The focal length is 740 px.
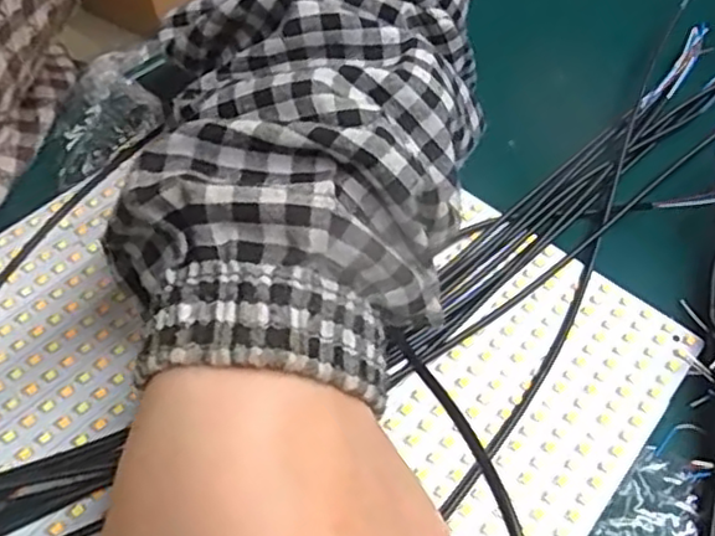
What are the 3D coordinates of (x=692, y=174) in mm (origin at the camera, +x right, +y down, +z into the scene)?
(135, -37, 281)

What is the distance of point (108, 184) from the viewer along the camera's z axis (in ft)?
1.06

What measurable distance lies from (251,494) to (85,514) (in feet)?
0.33

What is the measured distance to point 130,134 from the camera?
0.34 m

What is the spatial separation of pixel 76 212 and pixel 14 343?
0.190 ft

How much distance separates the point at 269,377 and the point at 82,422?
0.11 meters

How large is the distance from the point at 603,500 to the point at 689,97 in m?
0.21

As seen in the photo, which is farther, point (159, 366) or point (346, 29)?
point (346, 29)

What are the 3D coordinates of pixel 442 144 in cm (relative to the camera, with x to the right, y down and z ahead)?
(2.8, -4.1, 24.2)

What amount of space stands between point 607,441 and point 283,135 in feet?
0.47

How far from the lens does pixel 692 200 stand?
0.920 feet

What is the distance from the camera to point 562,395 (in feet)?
0.83

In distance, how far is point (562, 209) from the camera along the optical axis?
30.5 centimetres

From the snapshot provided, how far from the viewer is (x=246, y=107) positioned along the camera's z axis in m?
0.23

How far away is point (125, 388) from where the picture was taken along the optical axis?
0.882 ft

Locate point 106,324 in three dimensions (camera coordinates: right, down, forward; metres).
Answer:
(-0.087, 0.019, 0.284)

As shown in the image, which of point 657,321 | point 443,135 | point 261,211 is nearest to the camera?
point 261,211

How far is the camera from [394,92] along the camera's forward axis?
0.23m

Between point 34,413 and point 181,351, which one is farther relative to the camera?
point 34,413

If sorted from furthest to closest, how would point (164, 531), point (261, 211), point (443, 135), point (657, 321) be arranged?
point (657, 321), point (443, 135), point (261, 211), point (164, 531)

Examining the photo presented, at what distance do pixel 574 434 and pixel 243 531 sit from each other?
125 mm

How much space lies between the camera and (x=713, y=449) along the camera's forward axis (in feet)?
0.76

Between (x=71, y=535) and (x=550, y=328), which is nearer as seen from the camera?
(x=71, y=535)
